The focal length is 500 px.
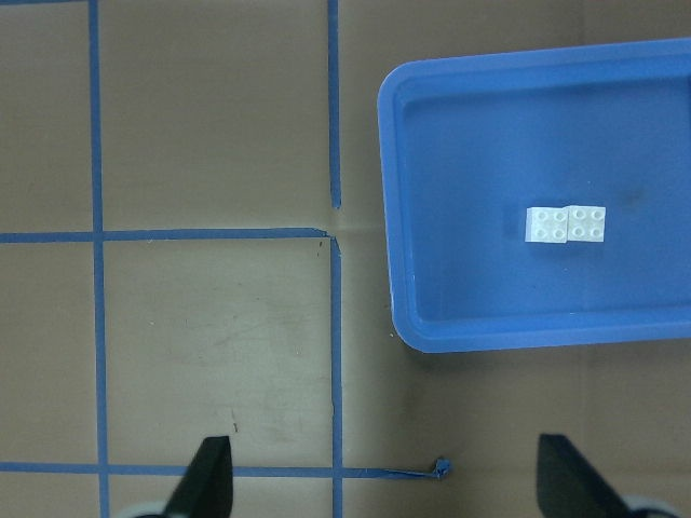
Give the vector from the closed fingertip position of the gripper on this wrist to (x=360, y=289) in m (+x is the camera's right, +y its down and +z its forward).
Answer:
(-0.001, -0.029, 0.330)

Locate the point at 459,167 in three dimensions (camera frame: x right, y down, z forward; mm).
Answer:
(106, -90, 480)

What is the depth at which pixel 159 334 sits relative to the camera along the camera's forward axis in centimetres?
50.3

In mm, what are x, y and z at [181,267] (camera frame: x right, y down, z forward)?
(-166, 6, 500)

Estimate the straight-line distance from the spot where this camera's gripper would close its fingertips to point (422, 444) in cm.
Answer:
35.7

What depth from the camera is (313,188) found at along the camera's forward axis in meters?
0.490

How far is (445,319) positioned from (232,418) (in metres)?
0.233

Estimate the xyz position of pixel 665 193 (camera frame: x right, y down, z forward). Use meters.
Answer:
(0.299, -0.064, 0.470)

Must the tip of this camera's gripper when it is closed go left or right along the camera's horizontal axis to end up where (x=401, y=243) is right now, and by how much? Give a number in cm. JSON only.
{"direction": "right", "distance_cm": 3.6}

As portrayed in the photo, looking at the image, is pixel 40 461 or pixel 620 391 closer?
pixel 620 391

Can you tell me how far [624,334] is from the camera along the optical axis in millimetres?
451

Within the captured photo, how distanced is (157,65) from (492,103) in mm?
330

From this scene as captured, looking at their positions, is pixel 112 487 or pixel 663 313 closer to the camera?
pixel 663 313

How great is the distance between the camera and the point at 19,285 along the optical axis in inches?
20.07

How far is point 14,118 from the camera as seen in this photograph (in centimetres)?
50.5

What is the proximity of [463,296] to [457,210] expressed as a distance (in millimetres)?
82

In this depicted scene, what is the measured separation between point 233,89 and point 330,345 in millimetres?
270

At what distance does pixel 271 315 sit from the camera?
1.626ft

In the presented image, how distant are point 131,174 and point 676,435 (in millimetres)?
588

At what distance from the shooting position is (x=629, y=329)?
0.451 meters

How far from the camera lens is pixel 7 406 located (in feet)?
1.686

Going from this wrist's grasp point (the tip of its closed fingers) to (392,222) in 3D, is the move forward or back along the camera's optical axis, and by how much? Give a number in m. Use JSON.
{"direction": "forward", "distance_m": 0.296}

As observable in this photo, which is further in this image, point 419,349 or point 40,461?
point 40,461

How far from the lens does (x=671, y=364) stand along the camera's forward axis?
0.475 meters
